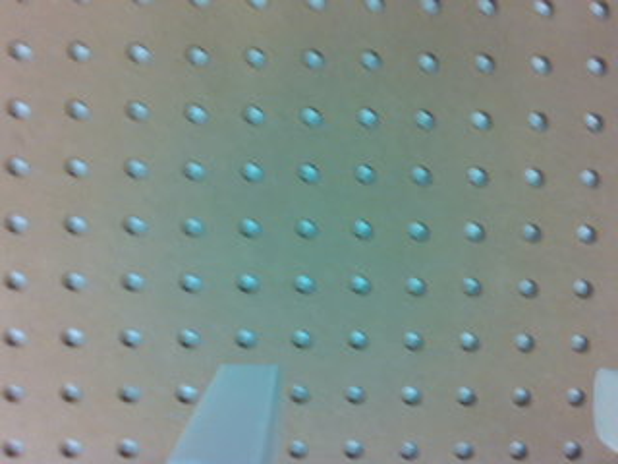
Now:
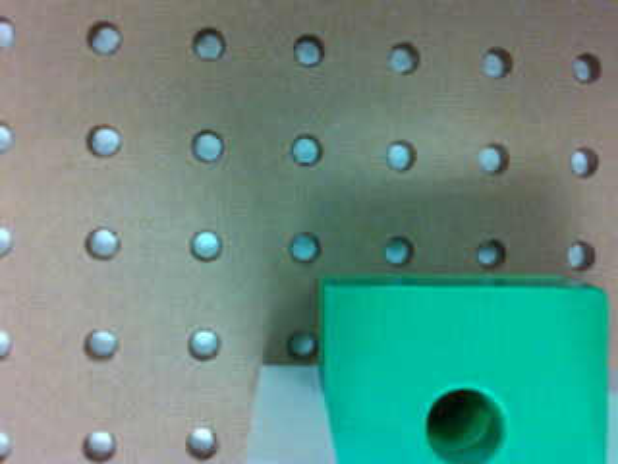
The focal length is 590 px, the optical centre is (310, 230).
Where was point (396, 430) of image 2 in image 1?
out of view
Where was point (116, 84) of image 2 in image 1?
[477, 423]
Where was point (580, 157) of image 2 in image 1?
out of view
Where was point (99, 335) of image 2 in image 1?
out of view
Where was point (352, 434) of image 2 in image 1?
out of view
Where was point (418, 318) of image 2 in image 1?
out of view
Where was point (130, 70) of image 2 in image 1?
[484, 416]
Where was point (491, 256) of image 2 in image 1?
out of view
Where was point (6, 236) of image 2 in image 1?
out of view
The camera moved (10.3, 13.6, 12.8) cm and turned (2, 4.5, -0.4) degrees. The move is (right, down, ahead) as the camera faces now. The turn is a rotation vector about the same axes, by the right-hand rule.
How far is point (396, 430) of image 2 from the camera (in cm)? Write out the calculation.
In image 1: out of view, so can't triangulate
Depth ≈ 12.5 cm
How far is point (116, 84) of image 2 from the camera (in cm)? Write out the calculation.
In image 1: (477, 423)
Lens distortion: small
With the camera's turn undone = (477, 423) rotated by (-2, -4.5, 0.4) degrees = (428, 443)
Parallax in y = 443 − 84 = 359 px
Pixels from centre = 443 − 230 = 213 px
Depth = (focal length × move down − pixels from centre × move ahead) ÷ parallax = (590 × 13.6 − 213 × 12.8) ÷ 359 = (8024 − 2726.4) ÷ 359 = 5297.6 ÷ 359 = 14.8 cm
